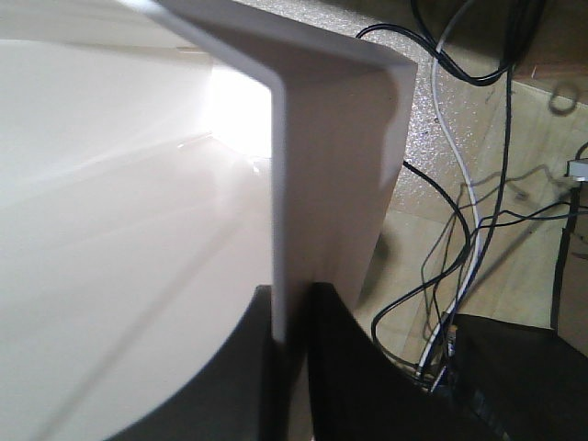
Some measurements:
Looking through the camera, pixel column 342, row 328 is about 3.7 inches away.
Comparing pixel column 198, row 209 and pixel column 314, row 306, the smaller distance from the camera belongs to pixel column 314, row 306.
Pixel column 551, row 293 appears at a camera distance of 30.8 inches.
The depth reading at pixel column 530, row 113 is 27.9 inches.
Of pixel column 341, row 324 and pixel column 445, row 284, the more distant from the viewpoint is pixel column 445, row 284.
